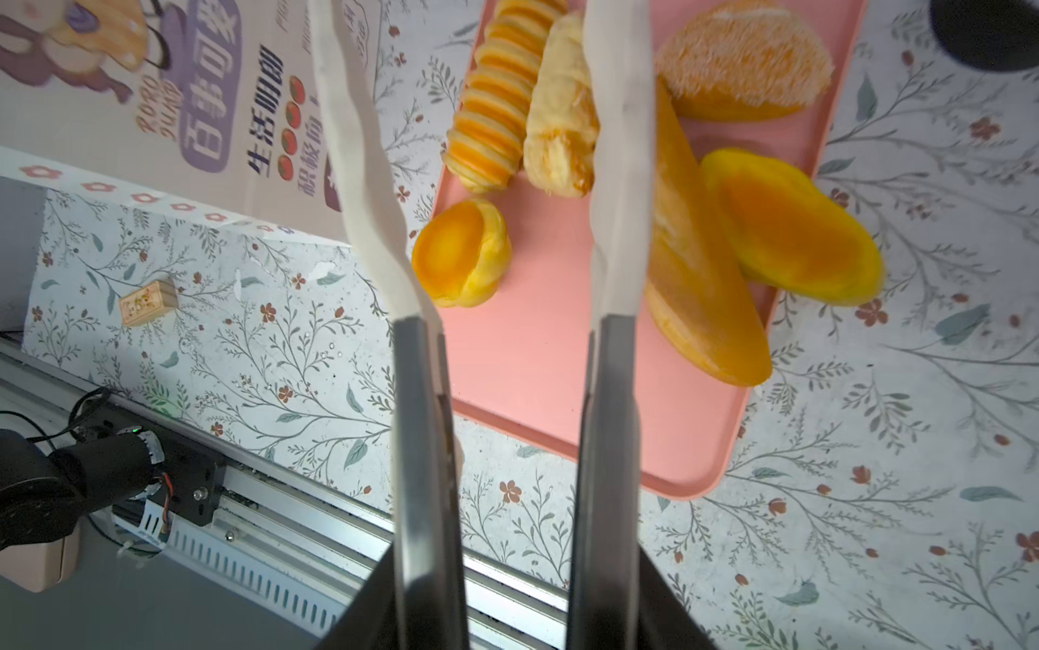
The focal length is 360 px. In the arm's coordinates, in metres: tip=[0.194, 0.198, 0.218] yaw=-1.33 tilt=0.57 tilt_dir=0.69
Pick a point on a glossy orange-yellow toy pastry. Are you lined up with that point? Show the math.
Glossy orange-yellow toy pastry: pixel (485, 136)
Spot straight below the gripper: (580, 395)
Error right in the picture ≈ -0.062 m
Error up in the picture ≈ 0.182 m
Picture right, in the arm's axes = (cos(yaw), sin(yaw)) = (cos(-1.33), sin(-1.33)) = (0.238, -0.971)
Picture up, in the arm's axes = (-sin(yaw), cos(yaw)) = (0.971, 0.238)
Move = error right × picture right + error up × picture up = -0.062 × (0.238, -0.971) + 0.182 × (0.971, 0.238) = (0.162, 0.104) m
New position = tip + move = (0.194, 0.198) + (0.162, 0.104) = (0.356, 0.302) m
Distance to move = √(0.162² + 0.104²) = 0.193 m
Lined up (within 0.02 m)? 0.193 ≥ 0.02, so no
